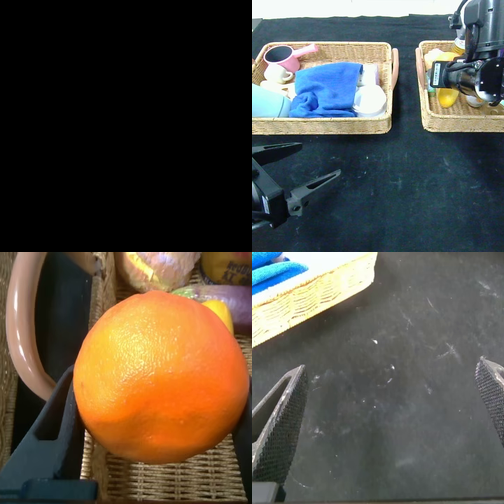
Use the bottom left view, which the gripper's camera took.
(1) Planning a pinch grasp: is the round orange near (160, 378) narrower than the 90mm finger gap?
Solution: yes
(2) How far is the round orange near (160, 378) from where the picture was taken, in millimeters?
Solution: The round orange near (160, 378) sits about 75mm away.
